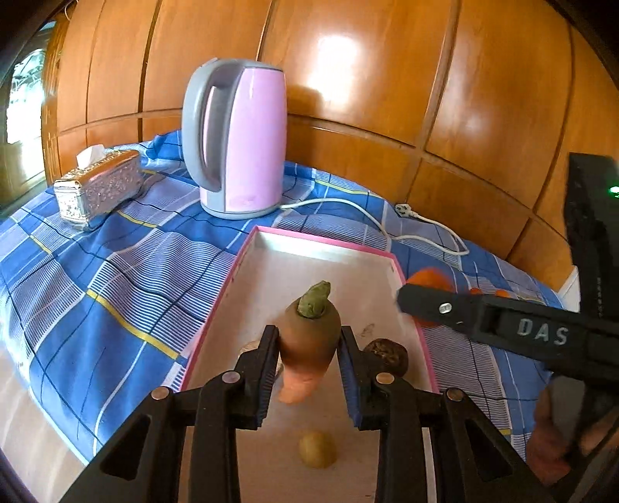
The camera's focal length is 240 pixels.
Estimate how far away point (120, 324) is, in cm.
16.8
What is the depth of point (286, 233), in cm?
29.0
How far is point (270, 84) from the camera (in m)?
0.25
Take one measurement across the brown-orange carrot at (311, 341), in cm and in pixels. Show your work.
Physical size ~ 2.6 cm
Edges: (280, 344), (338, 339)
Apparent size = sqrt((338 - 280)**2 + (344 - 339)**2) = 58 px
